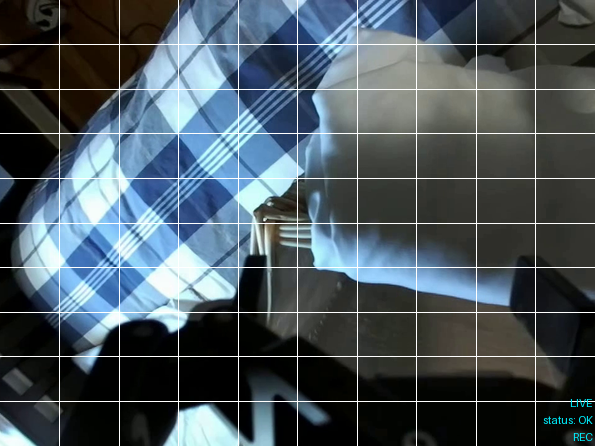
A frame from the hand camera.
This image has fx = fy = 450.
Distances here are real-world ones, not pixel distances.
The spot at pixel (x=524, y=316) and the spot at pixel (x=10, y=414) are 130 cm apart.
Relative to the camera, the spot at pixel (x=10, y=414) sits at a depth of 111 cm.
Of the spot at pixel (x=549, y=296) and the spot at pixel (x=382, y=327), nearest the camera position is the spot at pixel (x=549, y=296).
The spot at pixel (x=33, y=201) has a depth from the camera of 115 cm.
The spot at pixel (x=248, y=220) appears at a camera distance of 89 cm.
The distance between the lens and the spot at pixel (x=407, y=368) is 57 cm.
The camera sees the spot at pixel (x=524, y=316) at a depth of 15 cm.
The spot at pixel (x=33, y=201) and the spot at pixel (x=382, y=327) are 96 cm apart.
